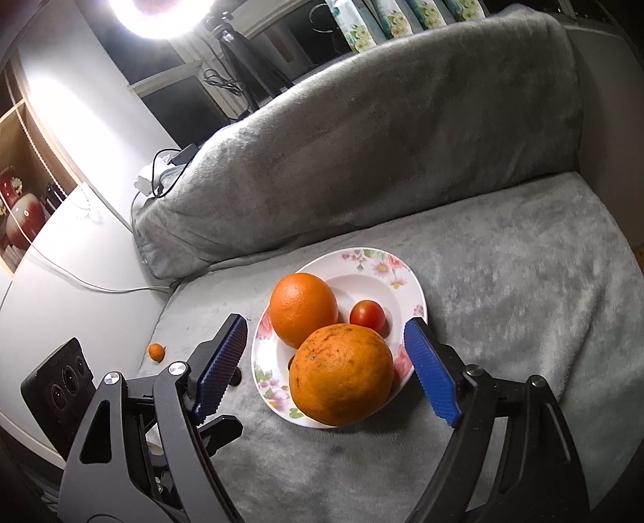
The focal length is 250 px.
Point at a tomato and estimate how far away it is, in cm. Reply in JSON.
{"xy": [367, 313], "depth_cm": 20.2}
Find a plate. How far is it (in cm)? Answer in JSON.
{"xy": [363, 273], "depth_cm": 24.9}
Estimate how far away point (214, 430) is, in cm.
10.6
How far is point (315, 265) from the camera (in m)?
0.280
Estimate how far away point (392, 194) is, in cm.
27.9
